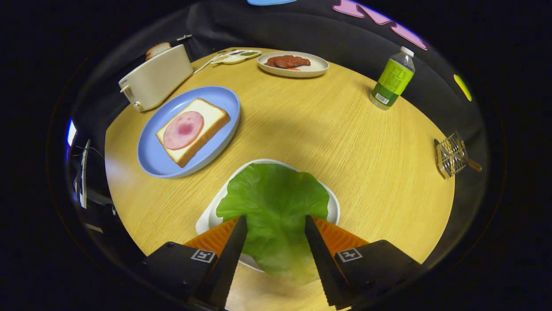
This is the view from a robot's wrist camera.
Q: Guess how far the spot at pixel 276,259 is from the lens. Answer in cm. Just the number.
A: 11.4
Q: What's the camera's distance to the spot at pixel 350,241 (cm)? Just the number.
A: 8.1
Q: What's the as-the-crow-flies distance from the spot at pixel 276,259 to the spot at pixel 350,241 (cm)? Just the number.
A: 8.4
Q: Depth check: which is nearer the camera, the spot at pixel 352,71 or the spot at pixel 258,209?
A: spot at pixel 258,209
